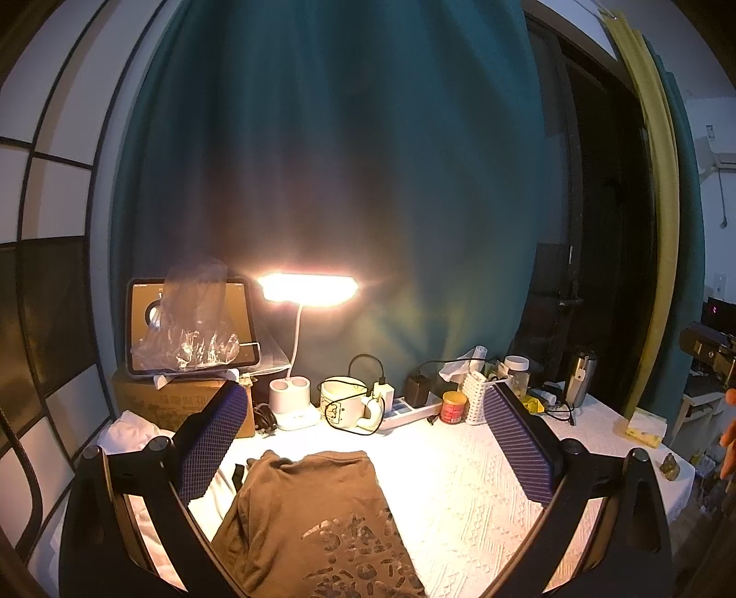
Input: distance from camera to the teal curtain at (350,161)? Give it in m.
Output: 0.49
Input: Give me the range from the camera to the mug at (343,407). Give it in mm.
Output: 549
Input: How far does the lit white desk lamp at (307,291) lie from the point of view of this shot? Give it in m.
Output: 0.45
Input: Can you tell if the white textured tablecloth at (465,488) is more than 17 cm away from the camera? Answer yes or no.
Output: yes
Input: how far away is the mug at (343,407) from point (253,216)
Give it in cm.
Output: 42
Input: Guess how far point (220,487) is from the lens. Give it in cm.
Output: 31
